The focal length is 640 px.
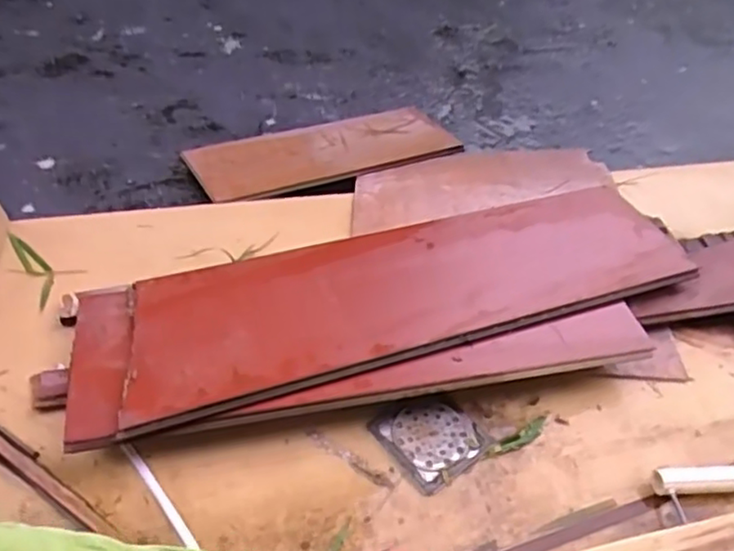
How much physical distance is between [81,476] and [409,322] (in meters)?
0.37

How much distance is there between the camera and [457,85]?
1.31 metres

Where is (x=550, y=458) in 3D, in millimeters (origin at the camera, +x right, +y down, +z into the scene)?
(196, 195, 681)

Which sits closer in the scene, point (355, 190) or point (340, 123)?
point (355, 190)

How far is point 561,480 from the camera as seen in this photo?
0.67 m

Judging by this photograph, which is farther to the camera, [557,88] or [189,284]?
[557,88]

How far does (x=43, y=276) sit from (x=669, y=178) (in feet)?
2.99

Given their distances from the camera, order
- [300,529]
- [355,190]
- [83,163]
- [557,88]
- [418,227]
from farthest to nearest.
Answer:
1. [557,88]
2. [83,163]
3. [355,190]
4. [418,227]
5. [300,529]

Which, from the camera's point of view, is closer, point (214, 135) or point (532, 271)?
point (532, 271)

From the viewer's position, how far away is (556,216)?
2.850 ft

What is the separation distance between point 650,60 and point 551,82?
29.7 cm

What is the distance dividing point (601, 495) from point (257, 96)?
0.95 meters

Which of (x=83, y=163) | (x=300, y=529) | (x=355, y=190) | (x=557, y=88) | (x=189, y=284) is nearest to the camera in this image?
(x=300, y=529)

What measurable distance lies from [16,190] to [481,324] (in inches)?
30.56

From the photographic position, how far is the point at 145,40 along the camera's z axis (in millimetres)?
1397

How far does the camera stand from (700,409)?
0.74m

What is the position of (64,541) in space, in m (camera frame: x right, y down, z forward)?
(-0.151, 0.133, 0.319)

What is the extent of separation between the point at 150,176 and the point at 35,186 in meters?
0.18

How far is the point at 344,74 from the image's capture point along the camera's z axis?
1292mm

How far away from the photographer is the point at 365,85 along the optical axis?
1305 mm

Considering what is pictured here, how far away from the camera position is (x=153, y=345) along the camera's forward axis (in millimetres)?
665

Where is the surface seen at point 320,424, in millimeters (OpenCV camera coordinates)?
(-50, 160, 685)

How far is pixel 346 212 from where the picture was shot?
34.35 inches
